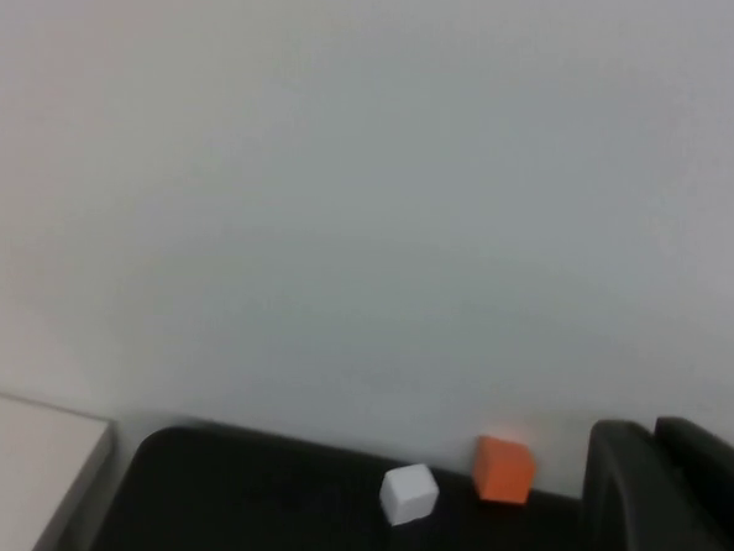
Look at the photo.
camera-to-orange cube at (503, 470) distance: 23.6 inches.
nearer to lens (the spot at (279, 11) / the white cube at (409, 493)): The spot at (279, 11).
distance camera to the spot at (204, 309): 22.8 inches.
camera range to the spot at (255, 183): 19.8 inches.
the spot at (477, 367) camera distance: 22.4 inches.
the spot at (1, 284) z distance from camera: 23.5 inches.
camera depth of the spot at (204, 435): 24.9 inches.
